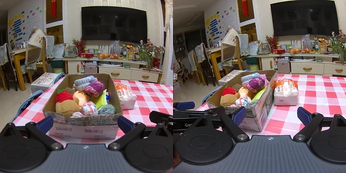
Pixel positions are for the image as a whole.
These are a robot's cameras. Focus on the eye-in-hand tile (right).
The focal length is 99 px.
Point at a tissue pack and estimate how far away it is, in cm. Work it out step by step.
Location: (286, 92)
Edge pixels: (274, 92), (298, 92)
Size in pixels = 298 - 274 = 24 px
Real size ≈ 9.6 cm
Depth = focal length × real size / size in pixels = 99 × 9.6 / 24 = 39.6 cm
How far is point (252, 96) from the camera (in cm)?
36.2
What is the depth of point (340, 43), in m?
1.225
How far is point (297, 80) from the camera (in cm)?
62.2
